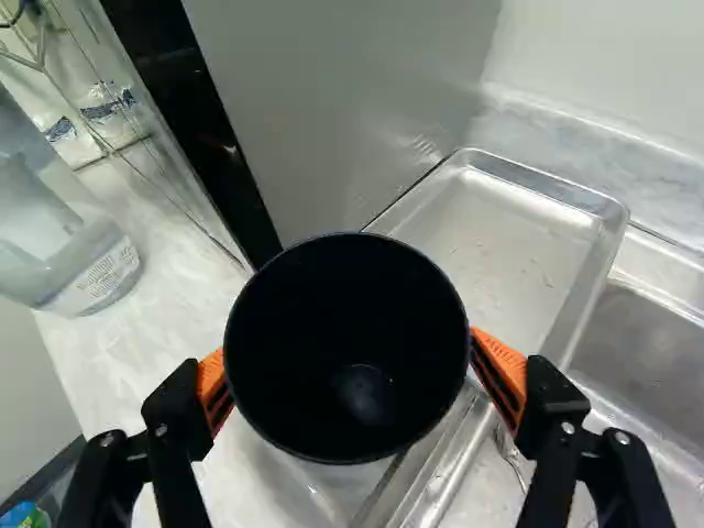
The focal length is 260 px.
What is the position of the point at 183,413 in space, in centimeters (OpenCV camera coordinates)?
(-7.5, 5.7, 10.9)

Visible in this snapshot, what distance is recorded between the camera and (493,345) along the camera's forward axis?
0.151m

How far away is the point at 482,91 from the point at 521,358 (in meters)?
0.403

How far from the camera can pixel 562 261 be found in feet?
0.994

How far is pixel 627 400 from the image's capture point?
1.173 ft

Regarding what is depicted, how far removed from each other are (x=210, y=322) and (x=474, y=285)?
0.289 m

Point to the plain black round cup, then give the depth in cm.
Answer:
[347, 348], 19.0 cm

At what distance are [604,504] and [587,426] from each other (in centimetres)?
40.5

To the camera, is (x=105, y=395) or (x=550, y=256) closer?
(x=105, y=395)

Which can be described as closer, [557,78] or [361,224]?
[361,224]

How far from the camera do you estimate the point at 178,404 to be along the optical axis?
111 millimetres

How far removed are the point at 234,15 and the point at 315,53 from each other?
0.163 ft

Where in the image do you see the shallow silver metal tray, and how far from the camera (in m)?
[517,252], 0.314 m

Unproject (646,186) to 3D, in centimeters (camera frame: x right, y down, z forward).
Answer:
(35.7, -11.4, 31.6)

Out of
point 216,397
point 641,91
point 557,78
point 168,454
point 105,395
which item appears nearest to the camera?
point 168,454

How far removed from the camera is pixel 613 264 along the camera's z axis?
11.91 inches

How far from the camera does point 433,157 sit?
35.6 centimetres

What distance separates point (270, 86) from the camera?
0.460 feet

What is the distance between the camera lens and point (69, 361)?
0.265 m
